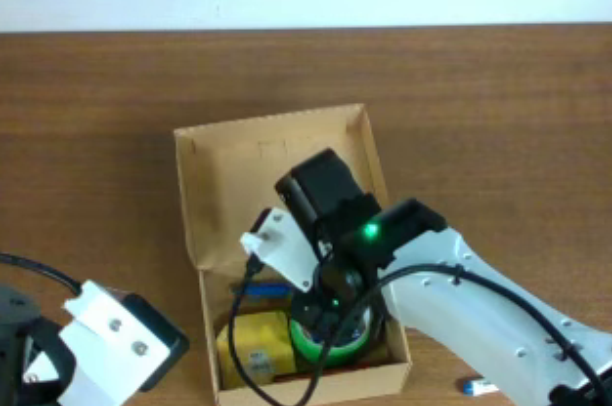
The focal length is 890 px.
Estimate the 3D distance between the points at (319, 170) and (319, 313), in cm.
15.8
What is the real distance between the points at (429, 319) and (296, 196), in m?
0.176
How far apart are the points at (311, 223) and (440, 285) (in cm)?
16.6
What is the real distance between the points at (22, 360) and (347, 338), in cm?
43.1
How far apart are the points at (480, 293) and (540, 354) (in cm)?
6.6
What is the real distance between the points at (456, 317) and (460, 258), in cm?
5.0
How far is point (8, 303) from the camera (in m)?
0.413
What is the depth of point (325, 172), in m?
0.694
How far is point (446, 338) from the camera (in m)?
0.593
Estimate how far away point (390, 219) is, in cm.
64.3
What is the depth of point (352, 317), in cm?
81.1
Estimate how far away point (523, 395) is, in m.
0.525
